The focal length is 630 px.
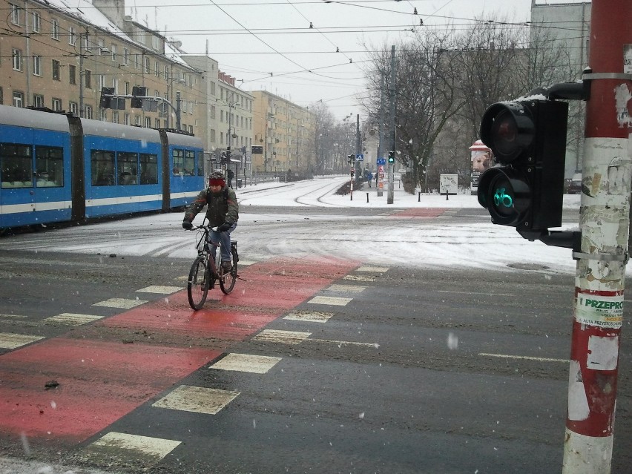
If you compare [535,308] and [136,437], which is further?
[535,308]

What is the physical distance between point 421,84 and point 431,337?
136 ft

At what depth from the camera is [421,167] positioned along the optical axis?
1850 inches

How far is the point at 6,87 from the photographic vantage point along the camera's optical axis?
42781 millimetres

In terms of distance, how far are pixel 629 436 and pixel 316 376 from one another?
2636 millimetres

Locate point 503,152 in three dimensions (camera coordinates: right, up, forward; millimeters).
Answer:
(943, 426, 3152)

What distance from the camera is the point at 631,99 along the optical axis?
2855mm

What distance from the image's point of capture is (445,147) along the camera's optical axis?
6688 cm

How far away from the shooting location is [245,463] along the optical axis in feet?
13.4

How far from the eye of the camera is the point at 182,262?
13.3m

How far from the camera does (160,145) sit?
83.1 ft

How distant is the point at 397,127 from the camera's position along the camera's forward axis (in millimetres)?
47469

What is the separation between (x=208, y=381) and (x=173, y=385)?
0.30 meters

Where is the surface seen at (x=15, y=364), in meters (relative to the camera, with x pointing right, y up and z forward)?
(-2.96, -1.25, 6.15)

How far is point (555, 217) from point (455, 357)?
3713mm

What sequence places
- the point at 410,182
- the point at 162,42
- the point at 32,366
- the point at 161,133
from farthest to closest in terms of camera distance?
the point at 162,42 > the point at 410,182 > the point at 161,133 > the point at 32,366

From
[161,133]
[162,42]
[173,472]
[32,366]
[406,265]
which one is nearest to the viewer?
[173,472]

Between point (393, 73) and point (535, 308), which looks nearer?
point (535, 308)

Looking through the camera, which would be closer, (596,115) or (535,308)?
(596,115)

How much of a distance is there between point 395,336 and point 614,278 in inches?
178

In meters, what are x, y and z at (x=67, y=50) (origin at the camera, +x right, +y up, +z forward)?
(-18.85, 14.14, 47.53)

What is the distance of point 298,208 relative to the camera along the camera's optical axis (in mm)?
30969

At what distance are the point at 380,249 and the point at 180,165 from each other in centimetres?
1421
